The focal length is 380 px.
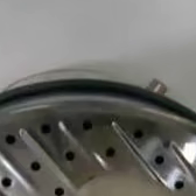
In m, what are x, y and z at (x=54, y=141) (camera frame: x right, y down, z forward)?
(-0.030, 0.030, 0.257)

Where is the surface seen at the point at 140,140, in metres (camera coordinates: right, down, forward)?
(0.029, 0.030, 0.262)

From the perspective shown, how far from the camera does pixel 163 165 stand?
26.7 centimetres

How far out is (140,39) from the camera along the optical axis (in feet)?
1.324

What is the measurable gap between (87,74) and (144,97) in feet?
0.652

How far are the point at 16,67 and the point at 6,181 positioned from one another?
162 mm

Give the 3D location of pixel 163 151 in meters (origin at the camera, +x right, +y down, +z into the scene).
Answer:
(0.046, 0.038, 0.265)

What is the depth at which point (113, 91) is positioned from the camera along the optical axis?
20.6 cm

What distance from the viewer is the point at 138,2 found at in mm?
398

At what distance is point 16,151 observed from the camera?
0.841 ft

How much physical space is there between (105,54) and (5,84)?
0.107m

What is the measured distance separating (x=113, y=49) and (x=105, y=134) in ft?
0.530

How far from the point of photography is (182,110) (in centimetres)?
20.0

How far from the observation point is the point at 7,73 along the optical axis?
0.394m

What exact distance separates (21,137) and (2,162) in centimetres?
2.2

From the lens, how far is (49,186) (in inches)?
10.30

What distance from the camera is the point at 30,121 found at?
0.254m
